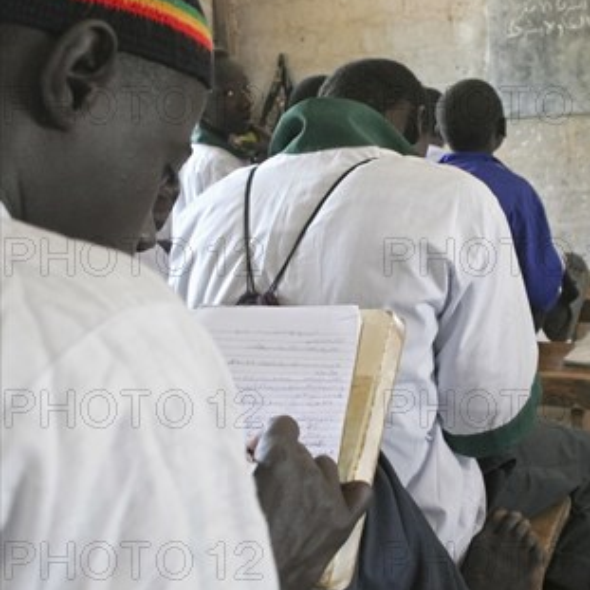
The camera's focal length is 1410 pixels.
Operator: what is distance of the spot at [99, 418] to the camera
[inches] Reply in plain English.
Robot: From the lens, the spot at [99, 418] is about 33.9 in away.
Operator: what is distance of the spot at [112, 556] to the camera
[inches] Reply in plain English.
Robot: From the lens, the spot at [112, 556] is about 33.7 in away.
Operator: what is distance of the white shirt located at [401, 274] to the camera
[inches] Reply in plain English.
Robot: From the lens, the white shirt located at [401, 274] is about 62.6 in away.
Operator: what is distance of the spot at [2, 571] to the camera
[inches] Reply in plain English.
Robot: From the lens, the spot at [2, 571] is about 33.8 in away.
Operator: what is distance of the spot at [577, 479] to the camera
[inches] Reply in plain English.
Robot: From the lens, the spot at [577, 479] is about 74.3 in away.
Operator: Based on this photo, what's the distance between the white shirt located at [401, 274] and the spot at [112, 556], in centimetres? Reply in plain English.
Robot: The spot at [112, 556] lies at a distance from the white shirt located at [401, 274] of about 78.3 cm.
